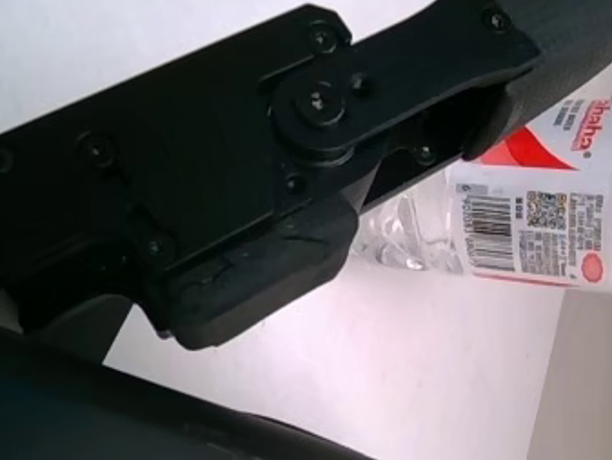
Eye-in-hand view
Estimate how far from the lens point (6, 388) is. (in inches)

2.2

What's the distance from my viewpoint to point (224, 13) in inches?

8.4

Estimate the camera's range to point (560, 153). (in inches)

7.8

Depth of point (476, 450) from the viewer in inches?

19.2

